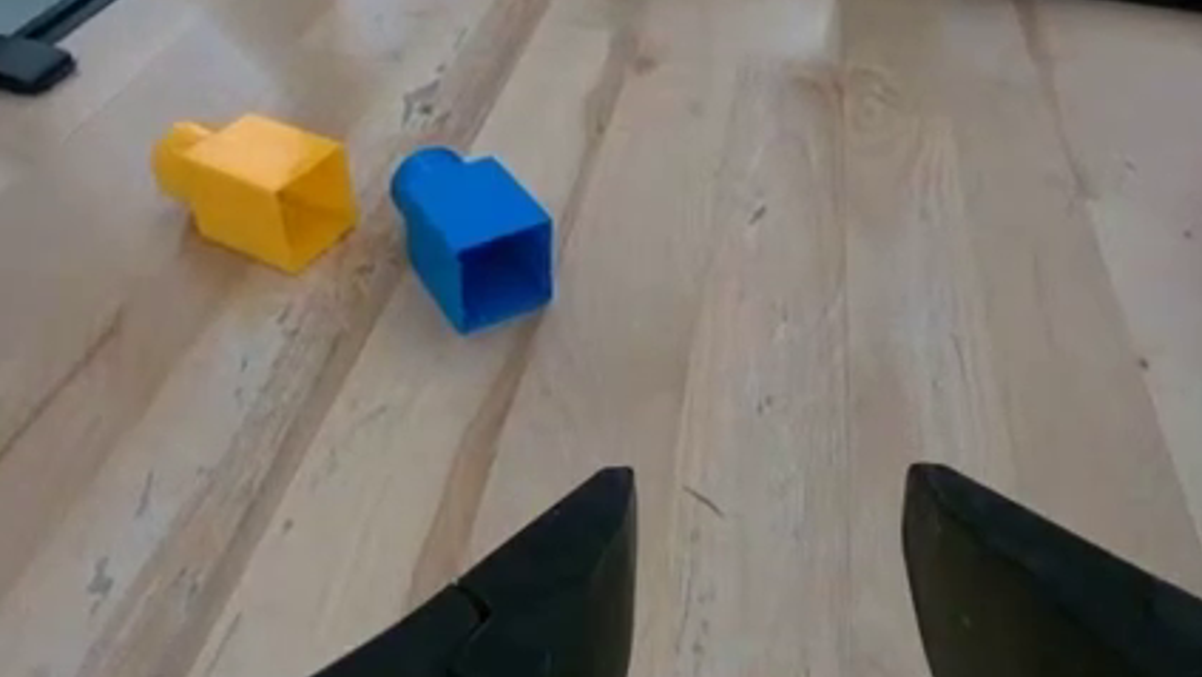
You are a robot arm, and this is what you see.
Would a finger opening of 7.2cm be too small for the yellow brick near 265,189?

no

The blue brick near 473,243 is the target. Which way does the yellow brick near 265,189 have to move in the image to reach it, right or left?

right

